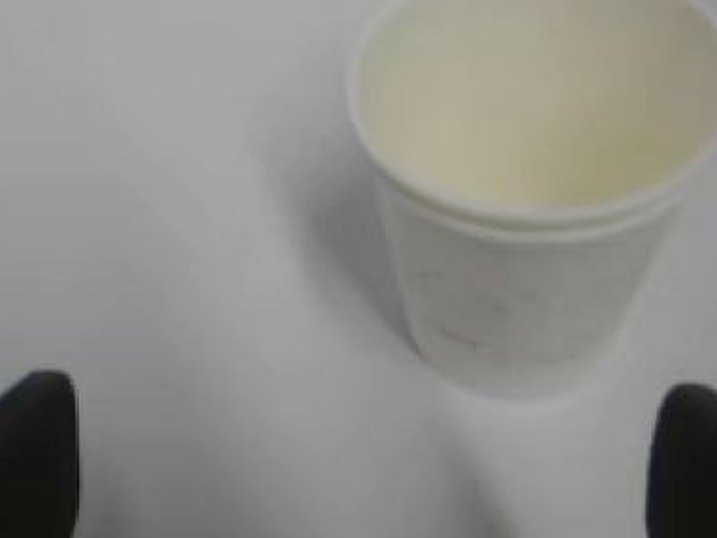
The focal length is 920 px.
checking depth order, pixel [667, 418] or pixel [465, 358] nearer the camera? Pixel [667, 418].
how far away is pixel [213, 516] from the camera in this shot 0.203 m.
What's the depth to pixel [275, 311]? 0.234 m.
